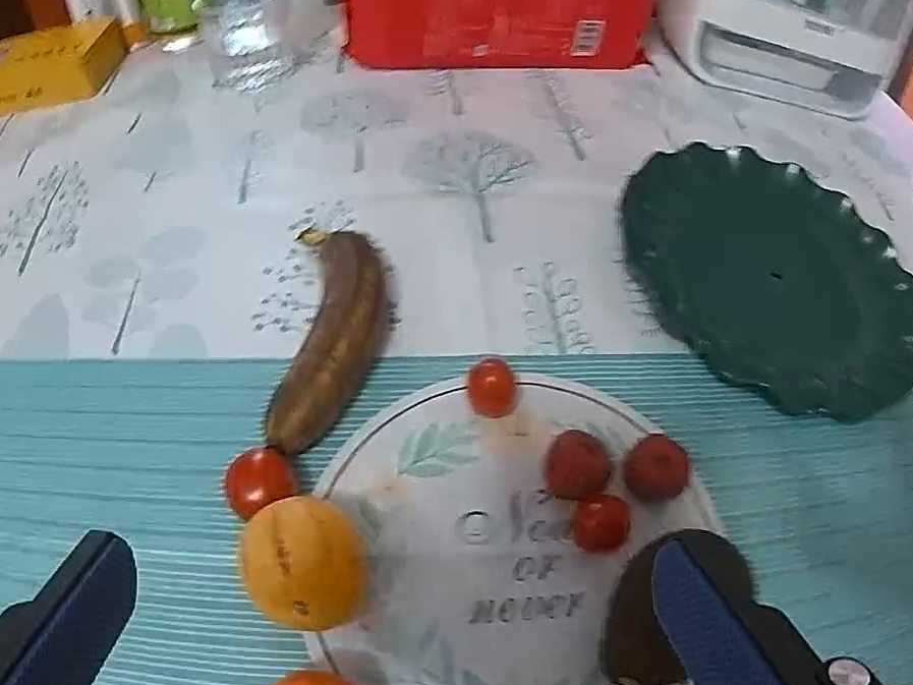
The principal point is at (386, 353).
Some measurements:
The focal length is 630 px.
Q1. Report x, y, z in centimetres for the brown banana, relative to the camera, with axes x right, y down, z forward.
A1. (-2.4, -0.4, 30.1)

